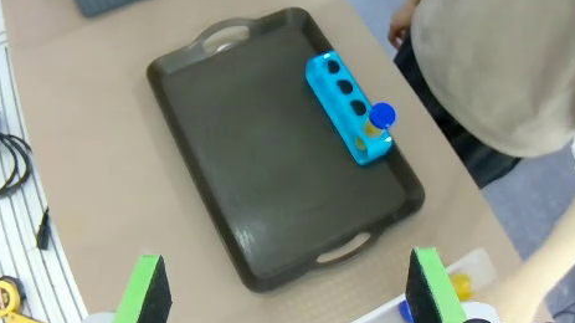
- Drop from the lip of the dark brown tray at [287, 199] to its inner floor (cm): 2.2
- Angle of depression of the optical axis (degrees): 69
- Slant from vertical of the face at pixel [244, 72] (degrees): 90
